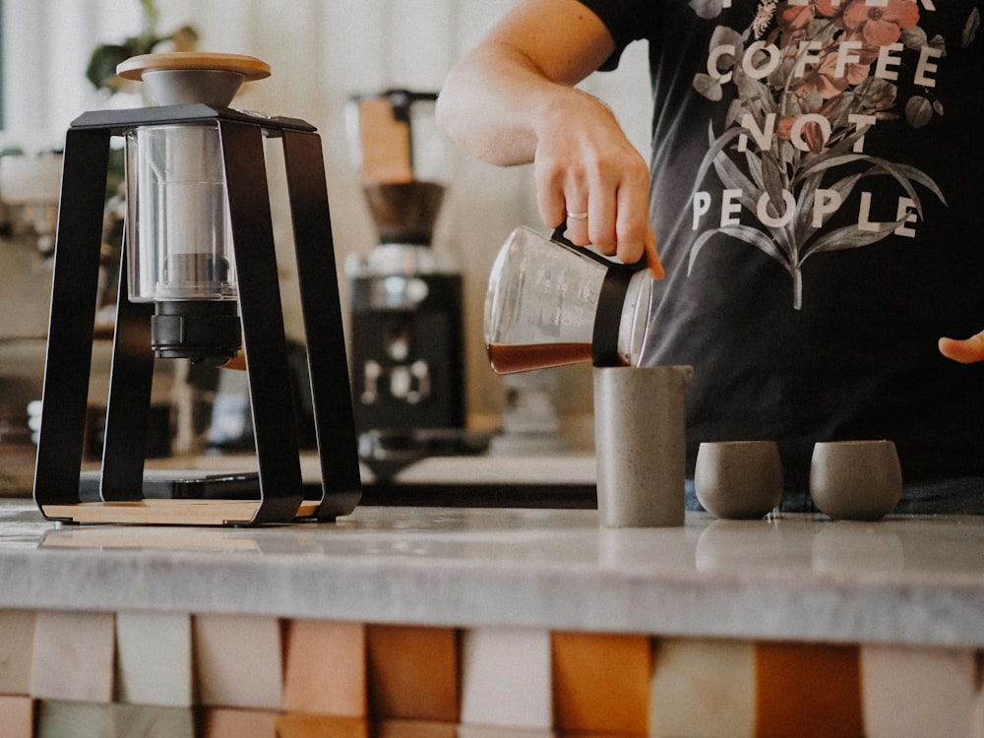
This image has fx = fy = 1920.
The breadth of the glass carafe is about 0.1 meters.
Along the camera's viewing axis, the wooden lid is 1.5 meters out.
